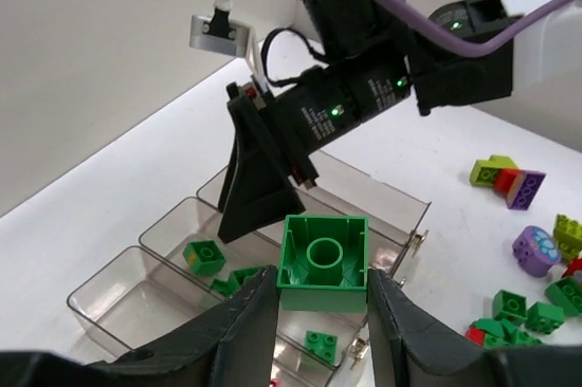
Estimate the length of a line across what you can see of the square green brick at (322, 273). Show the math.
Physical size ~ 3.6 cm
Edge pixels: (321, 310), (324, 215)
Apparent size = sqrt((324 - 321)**2 + (310 - 215)**2) = 95 px
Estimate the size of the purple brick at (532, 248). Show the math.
Physical size ~ 5.4 cm
Edge pixels: (520, 235), (550, 266)
Apparent size = sqrt((550 - 520)**2 + (266 - 235)**2) = 43 px
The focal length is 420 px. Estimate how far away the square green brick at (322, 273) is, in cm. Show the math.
Distance = focal length * physical size / apparent size = 420 * 3.6 / 95 = 15.9 cm
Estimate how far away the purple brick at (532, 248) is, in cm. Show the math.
Distance = focal length * physical size / apparent size = 420 * 5.4 / 43 = 52.7 cm
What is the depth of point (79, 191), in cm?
48.5
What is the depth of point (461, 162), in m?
0.66
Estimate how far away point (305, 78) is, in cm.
31.9
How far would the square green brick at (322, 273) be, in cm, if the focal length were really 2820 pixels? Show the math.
Distance = focal length * physical size / apparent size = 2820 * 3.6 / 95 = 106.9 cm
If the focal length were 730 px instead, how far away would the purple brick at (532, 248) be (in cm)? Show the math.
Distance = focal length * physical size / apparent size = 730 * 5.4 / 43 = 91.7 cm
